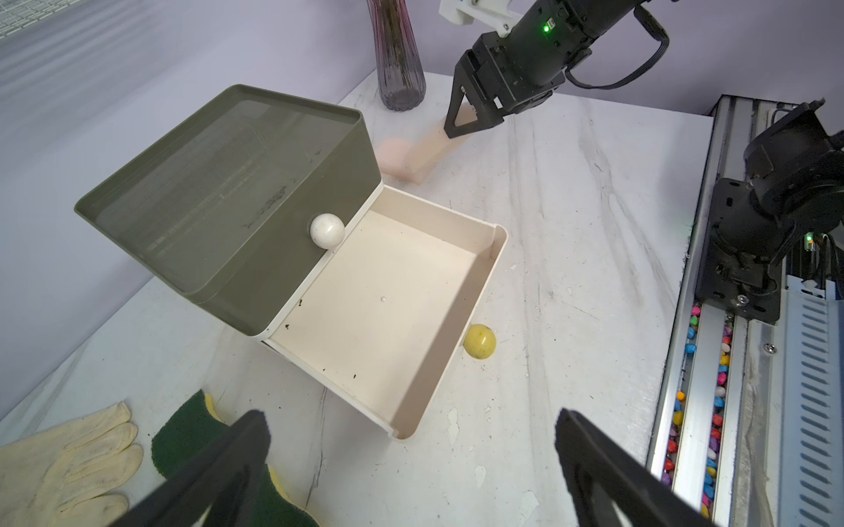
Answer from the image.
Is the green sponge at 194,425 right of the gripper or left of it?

Left.

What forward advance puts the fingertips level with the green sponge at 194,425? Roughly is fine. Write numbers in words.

One hundred sixty-two millimetres.

